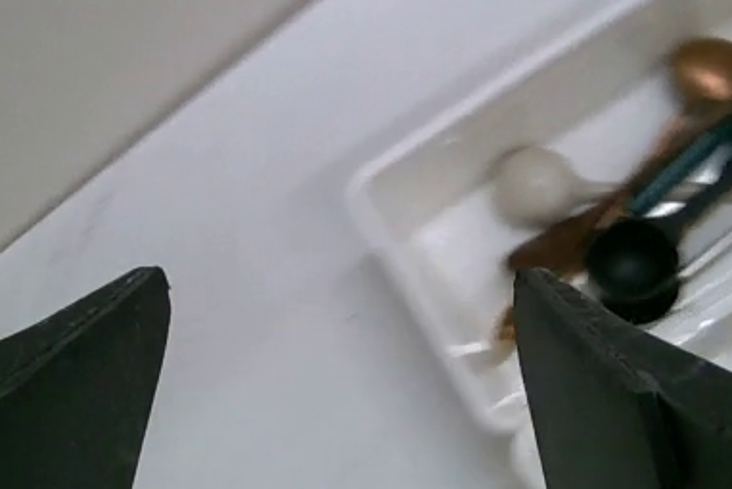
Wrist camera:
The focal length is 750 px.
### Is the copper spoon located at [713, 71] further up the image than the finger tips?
Yes

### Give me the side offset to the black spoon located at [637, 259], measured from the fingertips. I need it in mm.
Right 147 millimetres

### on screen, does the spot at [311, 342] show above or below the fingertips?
Below

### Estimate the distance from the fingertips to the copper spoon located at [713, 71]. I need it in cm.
34.3 centimetres

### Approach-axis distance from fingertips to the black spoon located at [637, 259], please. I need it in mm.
137 millimetres

